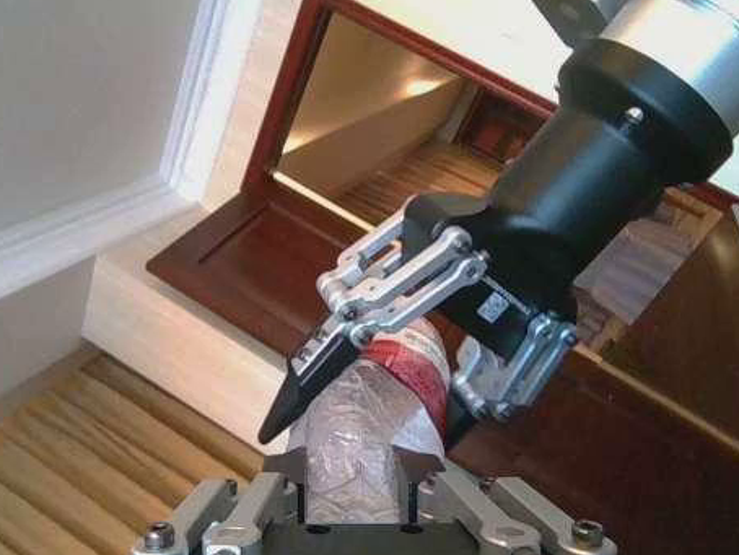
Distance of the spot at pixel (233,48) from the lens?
I'd estimate 217.2 cm.
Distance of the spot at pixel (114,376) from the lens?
About 258.5 cm from the camera.
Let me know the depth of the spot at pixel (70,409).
About 240.4 cm from the camera.
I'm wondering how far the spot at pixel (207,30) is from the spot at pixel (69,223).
78.7 cm
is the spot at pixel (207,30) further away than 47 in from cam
Yes
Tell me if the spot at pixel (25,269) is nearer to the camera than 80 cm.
No
